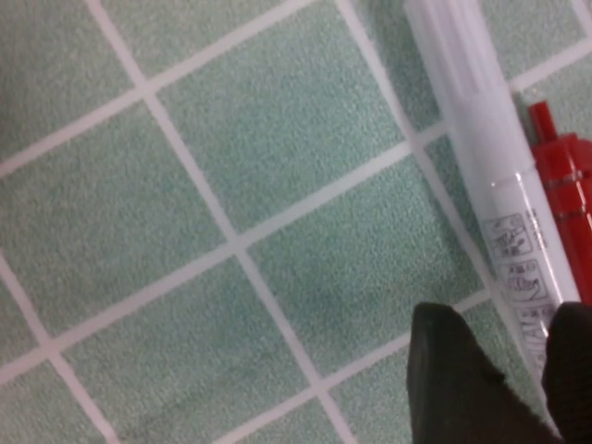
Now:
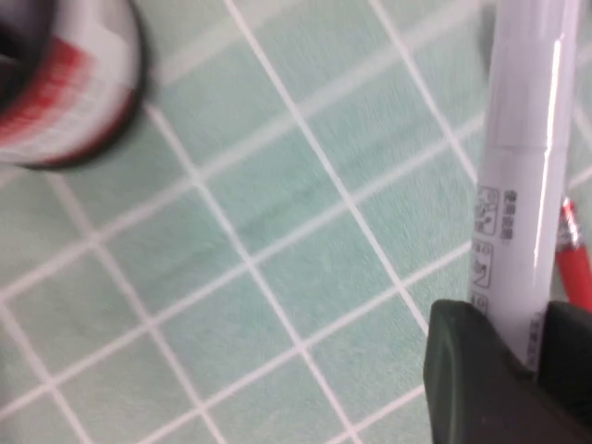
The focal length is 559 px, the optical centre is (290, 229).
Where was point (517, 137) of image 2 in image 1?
moved
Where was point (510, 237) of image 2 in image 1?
moved
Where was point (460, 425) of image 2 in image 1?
on the gripper
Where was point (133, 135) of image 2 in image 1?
out of view
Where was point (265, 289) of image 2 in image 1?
out of view
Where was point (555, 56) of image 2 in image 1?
moved
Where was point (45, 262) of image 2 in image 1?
out of view
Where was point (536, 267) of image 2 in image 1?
moved
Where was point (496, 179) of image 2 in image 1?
moved
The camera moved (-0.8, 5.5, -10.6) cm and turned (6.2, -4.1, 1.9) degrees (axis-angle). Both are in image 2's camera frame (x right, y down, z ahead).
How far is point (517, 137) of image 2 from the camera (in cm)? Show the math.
Match in image 1: it moved, so can't triangulate
Estimated depth ≈ 9.9 cm
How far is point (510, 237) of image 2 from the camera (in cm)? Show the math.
Match in image 1: it moved, so can't triangulate
Estimated depth ≈ 10.1 cm
